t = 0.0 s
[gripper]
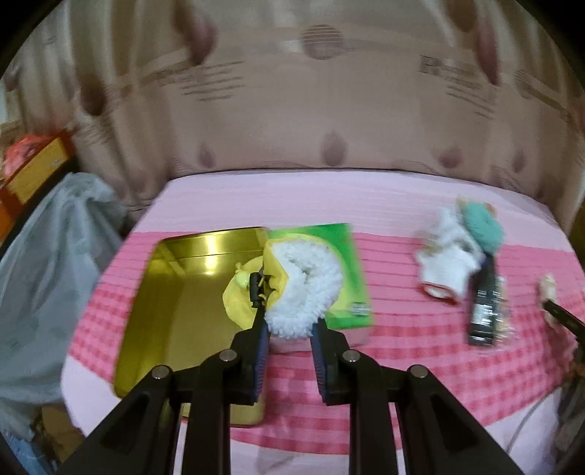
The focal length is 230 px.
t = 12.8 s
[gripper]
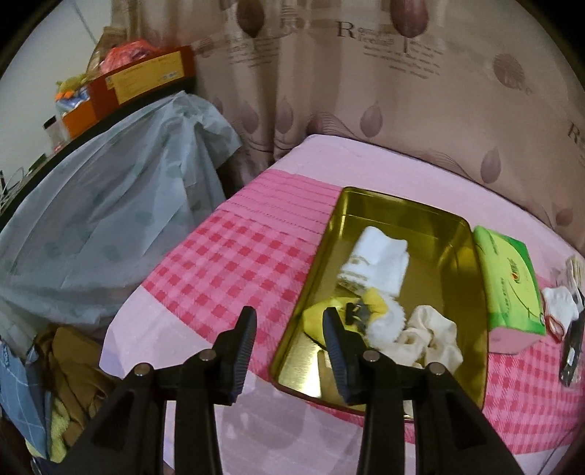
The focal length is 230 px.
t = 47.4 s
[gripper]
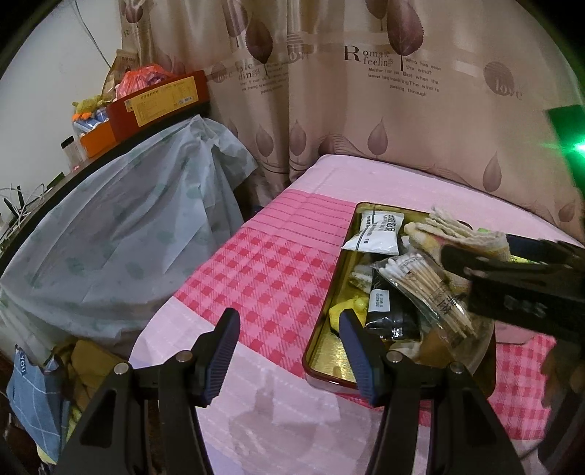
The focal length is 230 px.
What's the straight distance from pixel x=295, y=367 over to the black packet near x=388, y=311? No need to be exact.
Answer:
Somewhere around 0.10 metres.
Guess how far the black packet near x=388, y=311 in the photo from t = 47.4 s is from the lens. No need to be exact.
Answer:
Close to 0.18 metres.
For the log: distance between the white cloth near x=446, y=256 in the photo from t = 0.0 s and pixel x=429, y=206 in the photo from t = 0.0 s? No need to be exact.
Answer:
That's roughly 0.16 metres.
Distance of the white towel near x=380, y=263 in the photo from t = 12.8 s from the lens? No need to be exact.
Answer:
The camera is 0.22 metres from the white towel near x=380, y=263 in the photo from t = 12.8 s.
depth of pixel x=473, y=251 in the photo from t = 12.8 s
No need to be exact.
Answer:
Depth: 0.19 metres.
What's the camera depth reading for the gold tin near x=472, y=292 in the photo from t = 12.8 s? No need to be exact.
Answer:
0.18 metres or so.
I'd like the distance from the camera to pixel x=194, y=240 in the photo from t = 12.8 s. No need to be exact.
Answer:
0.29 metres or so.
